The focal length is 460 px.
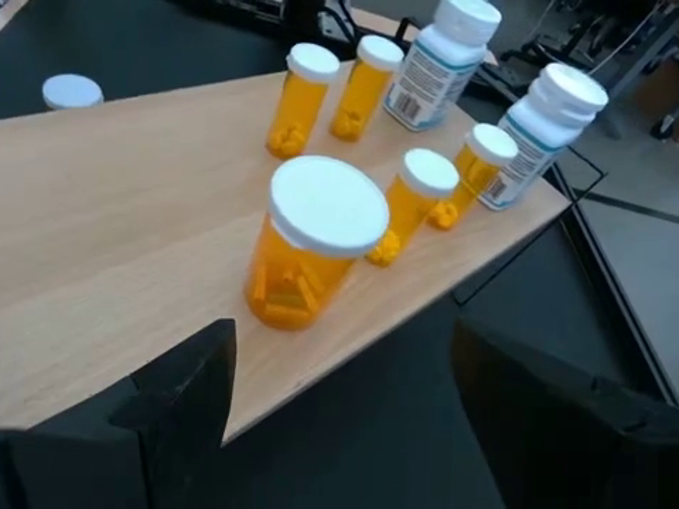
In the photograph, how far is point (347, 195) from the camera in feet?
0.554

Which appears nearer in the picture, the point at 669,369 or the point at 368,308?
the point at 368,308

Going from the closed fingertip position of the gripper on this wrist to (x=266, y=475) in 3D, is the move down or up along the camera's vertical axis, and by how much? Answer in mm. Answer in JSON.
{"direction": "down", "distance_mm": 127}

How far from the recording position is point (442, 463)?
0.346 meters

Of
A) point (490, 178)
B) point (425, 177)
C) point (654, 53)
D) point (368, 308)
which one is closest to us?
point (425, 177)

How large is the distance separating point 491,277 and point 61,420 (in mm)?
476

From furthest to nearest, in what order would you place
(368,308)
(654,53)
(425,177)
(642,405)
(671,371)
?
(654,53) → (671,371) → (368,308) → (425,177) → (642,405)

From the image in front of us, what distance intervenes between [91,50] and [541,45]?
135.49 inches

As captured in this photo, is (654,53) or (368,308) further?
(654,53)

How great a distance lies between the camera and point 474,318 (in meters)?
0.451

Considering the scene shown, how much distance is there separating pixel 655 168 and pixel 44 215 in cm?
341.6

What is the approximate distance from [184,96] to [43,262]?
14.4 centimetres

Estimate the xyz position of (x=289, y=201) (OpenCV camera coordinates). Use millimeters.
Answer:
(-18, -18, 157)

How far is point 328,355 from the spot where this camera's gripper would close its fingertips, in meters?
0.095

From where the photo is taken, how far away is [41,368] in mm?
155

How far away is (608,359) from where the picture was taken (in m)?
0.479

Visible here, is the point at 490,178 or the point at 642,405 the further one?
the point at 490,178

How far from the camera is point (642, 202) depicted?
8.439 feet

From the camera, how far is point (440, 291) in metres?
0.249

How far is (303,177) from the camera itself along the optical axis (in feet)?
0.549

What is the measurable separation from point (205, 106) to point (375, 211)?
0.543ft

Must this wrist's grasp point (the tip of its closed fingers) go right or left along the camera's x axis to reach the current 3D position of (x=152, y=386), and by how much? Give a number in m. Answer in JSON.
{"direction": "left", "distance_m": 0.029}

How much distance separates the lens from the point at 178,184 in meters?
0.232

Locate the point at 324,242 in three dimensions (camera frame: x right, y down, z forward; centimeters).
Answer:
(-0.5, -0.4, 15.1)

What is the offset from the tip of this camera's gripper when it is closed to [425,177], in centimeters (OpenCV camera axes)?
(3.6, -5.2, 9.2)

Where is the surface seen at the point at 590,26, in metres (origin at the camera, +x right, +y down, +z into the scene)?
(1.672, -1.532, 3.203)

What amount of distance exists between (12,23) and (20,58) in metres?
0.071
